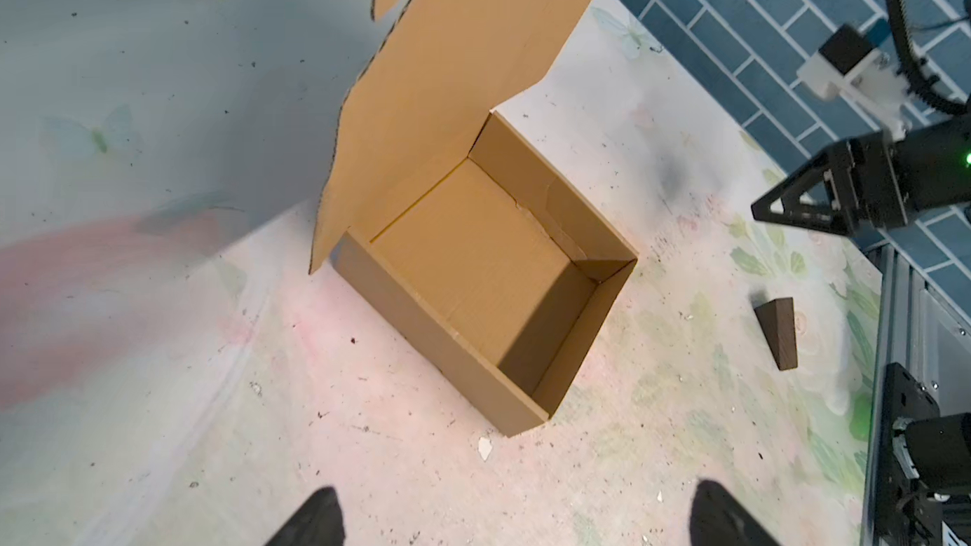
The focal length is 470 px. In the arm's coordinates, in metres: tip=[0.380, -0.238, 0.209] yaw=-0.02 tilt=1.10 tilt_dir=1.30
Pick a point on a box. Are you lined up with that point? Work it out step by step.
Box: pixel (483, 255)
Going straight down, the gripper lands at: (350, 526)
Gap right in the picture ≈ 0.066 m
Gap up in the picture ≈ 0.163 m
Picture right, in the arm's axes = (cos(yaw), sin(yaw)) = (cos(-0.02), sin(-0.02)) = (1.000, -0.020)
Picture up, in the arm's axes = (-sin(yaw), cos(yaw)) = (0.020, 1.000)
Move = gap right × picture right + gap up × picture up = 0.066 × (1.000, -0.020) + 0.163 × (0.020, 1.000) = (0.069, 0.162) m
Goal = tip + move = (0.380, -0.238) + (0.069, 0.162) = (0.449, -0.076) m
Length of the move = √(0.069² + 0.162²) = 0.176 m
Lined up (within 0.02 m)? 0.176 ≥ 0.02, so no
